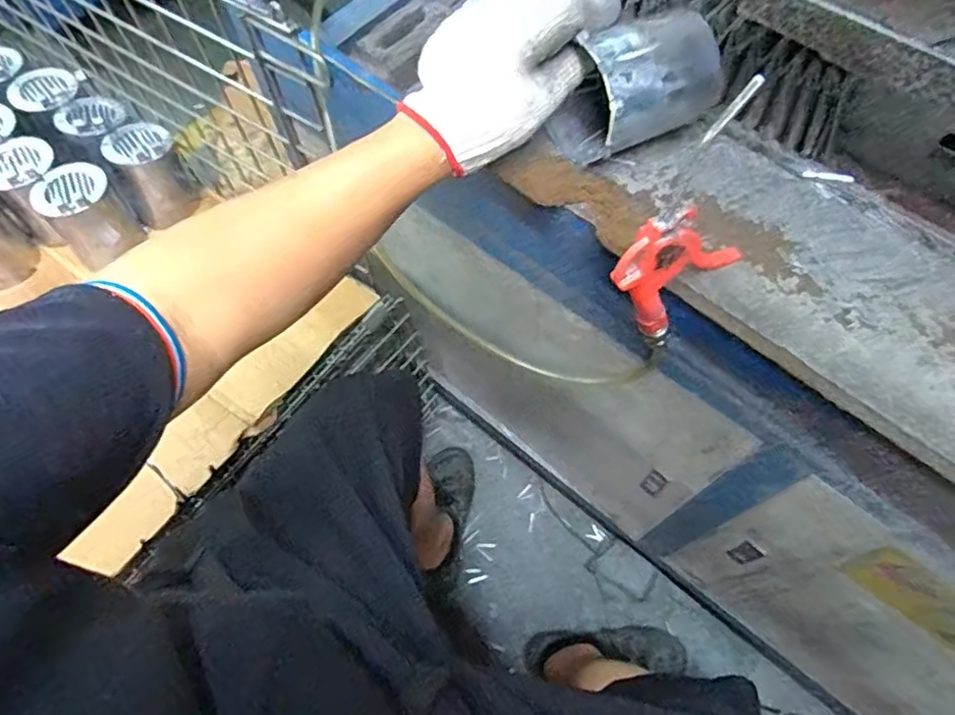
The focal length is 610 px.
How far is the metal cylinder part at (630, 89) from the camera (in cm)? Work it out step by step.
Endpoints: (544, 124), (720, 54)
Actual size ≈ 14.7 cm
Apparent size = √((720 - 544)² + (124 - 54)²) = 189 px
Depth = focal length × actual size / apparent size = 610 × 14.7 / 189 = 47.4 cm
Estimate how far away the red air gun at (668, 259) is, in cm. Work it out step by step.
Endpoints: (736, 247), (647, 337)
Actual size ≈ 8.9 cm
Apparent size = √((736 - 647)² + (337 - 247)²) = 127 px
Depth = focal length × actual size / apparent size = 610 × 8.9 / 127 = 42.7 cm
